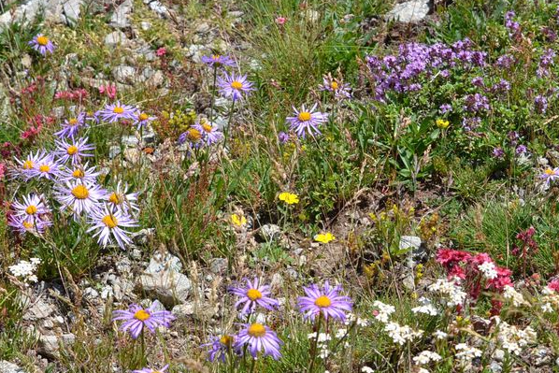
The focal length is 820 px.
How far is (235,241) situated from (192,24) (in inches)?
90.2

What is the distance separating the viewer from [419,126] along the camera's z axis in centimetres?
490

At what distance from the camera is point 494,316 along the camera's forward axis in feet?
11.6

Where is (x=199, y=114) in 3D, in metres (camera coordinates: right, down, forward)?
(-0.53, -0.48, 5.47)

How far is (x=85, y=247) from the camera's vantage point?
4319 mm

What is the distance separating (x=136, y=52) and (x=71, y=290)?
7.31 feet

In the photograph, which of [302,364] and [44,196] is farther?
[44,196]

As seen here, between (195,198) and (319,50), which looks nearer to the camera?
(195,198)

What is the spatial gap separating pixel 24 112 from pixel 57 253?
130 centimetres

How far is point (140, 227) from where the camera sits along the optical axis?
4.54 meters

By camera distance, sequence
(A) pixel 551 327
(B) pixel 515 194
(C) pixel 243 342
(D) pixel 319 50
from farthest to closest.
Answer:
(D) pixel 319 50, (B) pixel 515 194, (A) pixel 551 327, (C) pixel 243 342

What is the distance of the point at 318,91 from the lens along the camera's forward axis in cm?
527

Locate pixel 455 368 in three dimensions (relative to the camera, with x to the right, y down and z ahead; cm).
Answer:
(78, 81, 361)

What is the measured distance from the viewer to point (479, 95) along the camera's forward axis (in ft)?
15.9

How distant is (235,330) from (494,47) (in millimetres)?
2732

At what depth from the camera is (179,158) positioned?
16.2ft

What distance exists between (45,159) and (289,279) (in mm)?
1467

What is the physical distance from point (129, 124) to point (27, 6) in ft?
7.09

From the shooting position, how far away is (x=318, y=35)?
5.59 metres

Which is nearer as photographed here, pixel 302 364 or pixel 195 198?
pixel 302 364

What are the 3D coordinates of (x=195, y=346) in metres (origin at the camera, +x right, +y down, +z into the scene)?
(-0.39, 0.74, 3.77)

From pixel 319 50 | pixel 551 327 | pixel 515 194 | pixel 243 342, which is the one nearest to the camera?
pixel 243 342

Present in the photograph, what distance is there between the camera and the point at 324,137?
4881 millimetres
